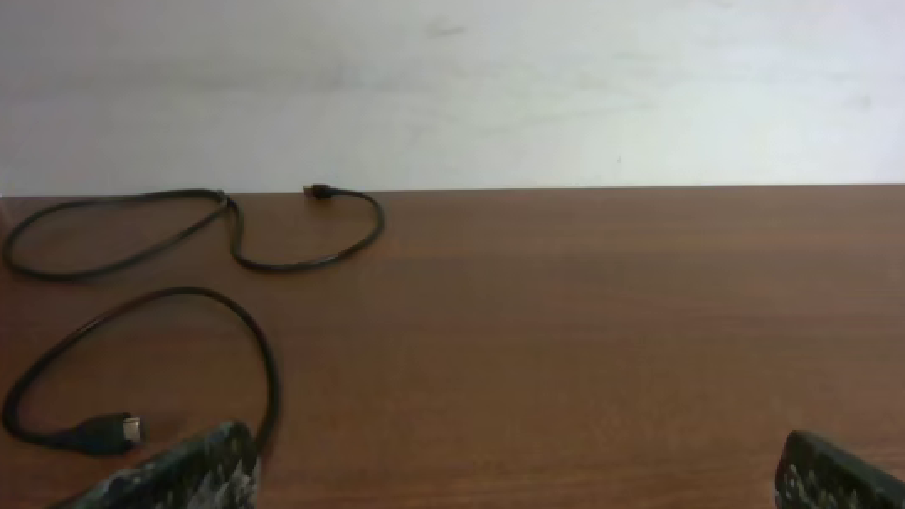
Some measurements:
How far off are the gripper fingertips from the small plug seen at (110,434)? 12.1 in.
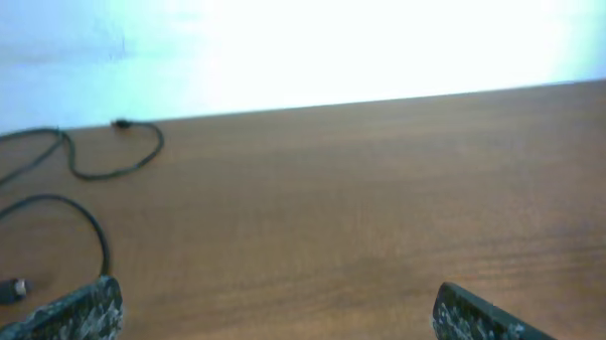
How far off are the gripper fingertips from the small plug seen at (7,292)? 12.9 in.
